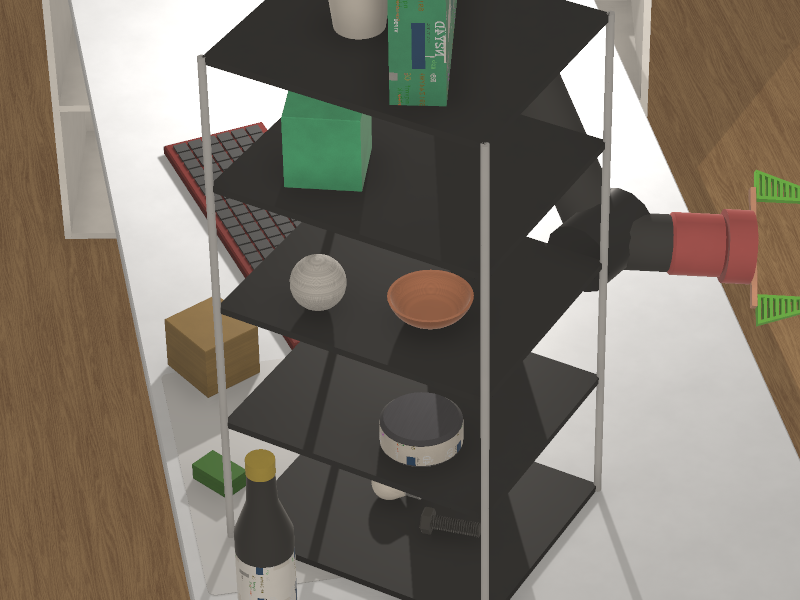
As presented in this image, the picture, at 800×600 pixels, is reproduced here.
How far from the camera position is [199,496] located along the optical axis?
3.49 metres

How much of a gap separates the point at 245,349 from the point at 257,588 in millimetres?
444

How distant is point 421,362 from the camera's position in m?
3.18

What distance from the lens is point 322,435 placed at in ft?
10.92

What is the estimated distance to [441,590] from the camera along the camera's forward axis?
11.019 ft

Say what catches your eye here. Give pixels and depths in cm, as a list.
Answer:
- ball (318, 282): 321.2 cm
- block (214, 474): 349.2 cm

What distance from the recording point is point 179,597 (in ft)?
14.55

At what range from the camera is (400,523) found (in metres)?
3.44

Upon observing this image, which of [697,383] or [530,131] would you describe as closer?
[530,131]

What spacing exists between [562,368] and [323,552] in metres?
0.32

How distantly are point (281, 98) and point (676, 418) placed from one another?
787 mm

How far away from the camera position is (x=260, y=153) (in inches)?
126.36

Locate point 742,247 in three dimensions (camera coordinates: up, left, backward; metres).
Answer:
(0.054, -0.352, -3.341)

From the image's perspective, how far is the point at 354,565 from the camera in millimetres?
3391

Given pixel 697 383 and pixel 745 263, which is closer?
pixel 745 263

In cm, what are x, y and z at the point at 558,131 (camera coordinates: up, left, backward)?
(16.7, -15.7, -323.2)

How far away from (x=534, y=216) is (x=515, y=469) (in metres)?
0.30

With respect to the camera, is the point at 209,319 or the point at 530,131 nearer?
the point at 530,131
